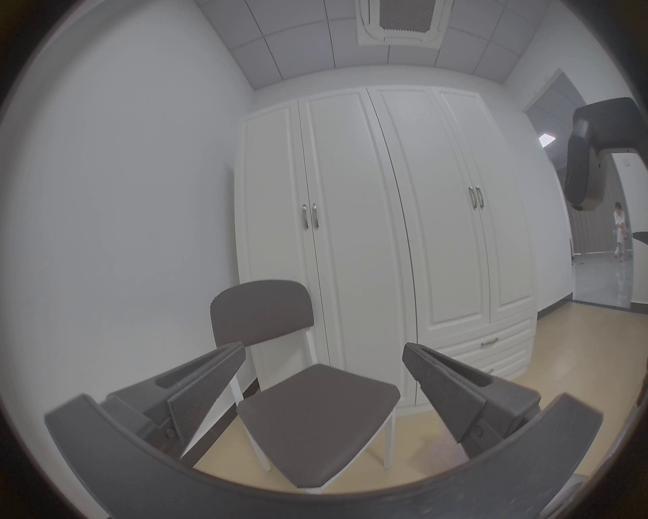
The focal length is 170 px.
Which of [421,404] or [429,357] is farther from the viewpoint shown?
[421,404]

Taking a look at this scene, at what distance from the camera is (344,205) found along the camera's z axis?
733 millimetres

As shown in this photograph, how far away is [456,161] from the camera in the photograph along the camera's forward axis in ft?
2.137

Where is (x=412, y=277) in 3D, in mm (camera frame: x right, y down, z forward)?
(371, 73, 684)

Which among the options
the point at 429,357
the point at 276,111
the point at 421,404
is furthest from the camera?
the point at 276,111

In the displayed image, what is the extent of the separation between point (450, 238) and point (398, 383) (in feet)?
2.301

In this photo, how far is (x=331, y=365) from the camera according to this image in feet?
2.388

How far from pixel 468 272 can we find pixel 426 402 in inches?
26.50

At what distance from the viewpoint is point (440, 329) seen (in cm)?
65.6

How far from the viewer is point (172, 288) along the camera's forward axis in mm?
611

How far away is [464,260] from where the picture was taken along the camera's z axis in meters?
0.648

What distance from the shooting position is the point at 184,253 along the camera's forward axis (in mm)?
695

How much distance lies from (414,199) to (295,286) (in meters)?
0.625

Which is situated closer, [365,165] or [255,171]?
[365,165]

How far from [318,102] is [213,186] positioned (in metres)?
0.785

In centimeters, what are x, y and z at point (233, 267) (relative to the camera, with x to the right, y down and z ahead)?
(-57.9, 4.8, 105.4)

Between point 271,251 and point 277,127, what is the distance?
2.207 feet

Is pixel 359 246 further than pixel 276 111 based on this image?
No

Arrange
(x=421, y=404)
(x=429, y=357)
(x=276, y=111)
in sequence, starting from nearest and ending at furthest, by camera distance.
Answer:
1. (x=429, y=357)
2. (x=421, y=404)
3. (x=276, y=111)

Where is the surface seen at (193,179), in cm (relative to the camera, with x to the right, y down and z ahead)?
(-70.7, -43.6, 76.3)

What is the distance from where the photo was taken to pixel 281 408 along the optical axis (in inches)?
15.65

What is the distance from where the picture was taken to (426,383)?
0.210ft

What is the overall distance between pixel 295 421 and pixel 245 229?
0.788 metres
